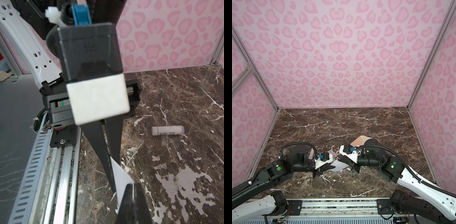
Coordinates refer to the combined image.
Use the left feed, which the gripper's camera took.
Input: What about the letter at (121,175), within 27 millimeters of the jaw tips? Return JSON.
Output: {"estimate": false}
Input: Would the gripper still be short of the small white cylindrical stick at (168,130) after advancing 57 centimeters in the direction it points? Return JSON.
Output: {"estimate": false}
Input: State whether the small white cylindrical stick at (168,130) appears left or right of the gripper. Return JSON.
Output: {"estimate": "right"}
